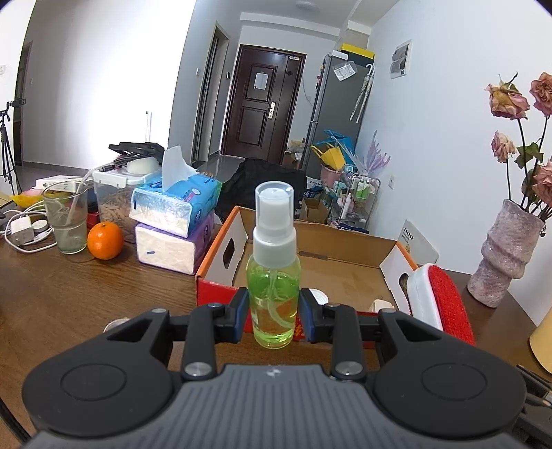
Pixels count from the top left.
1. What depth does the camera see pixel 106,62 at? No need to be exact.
76 in
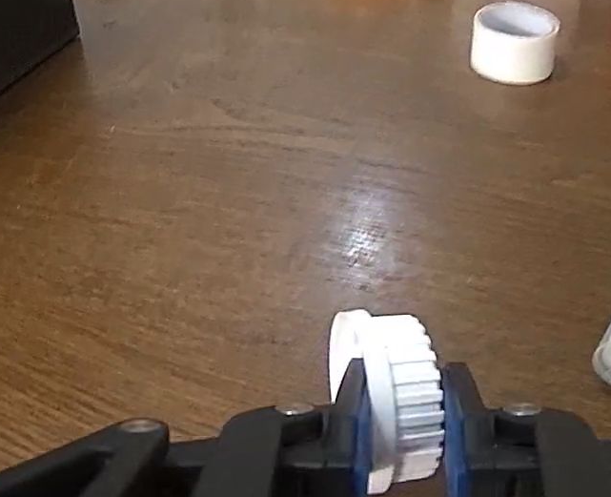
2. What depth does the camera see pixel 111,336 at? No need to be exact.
9 in
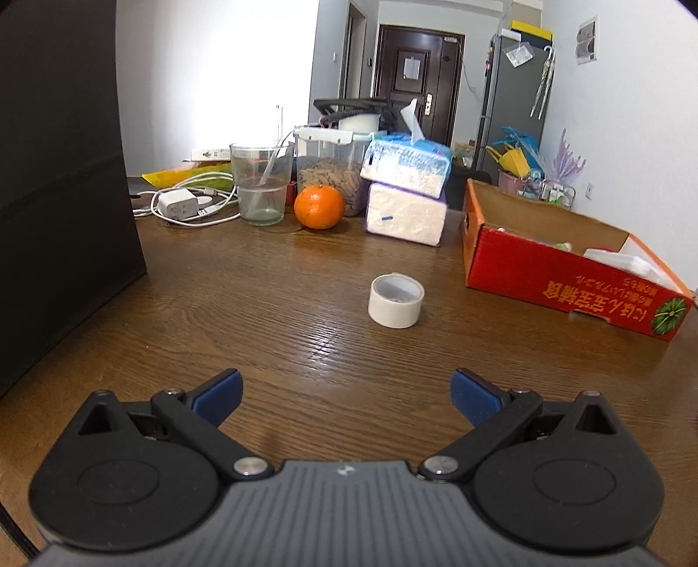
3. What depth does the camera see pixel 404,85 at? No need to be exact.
150 in
